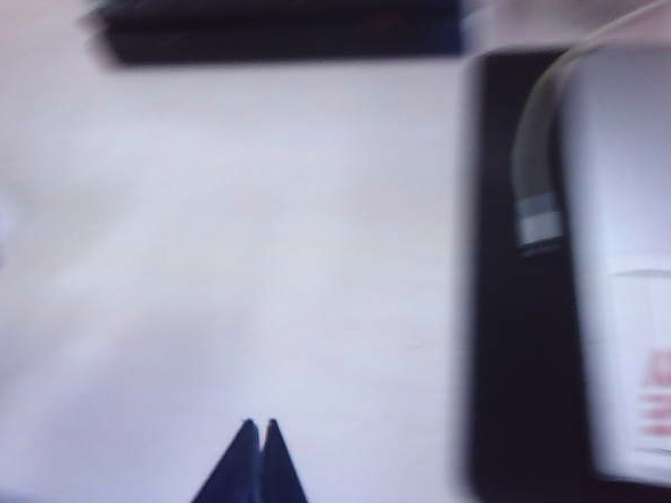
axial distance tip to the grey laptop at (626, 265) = 14 cm
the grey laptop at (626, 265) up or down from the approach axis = down
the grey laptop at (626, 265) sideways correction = 15 cm right
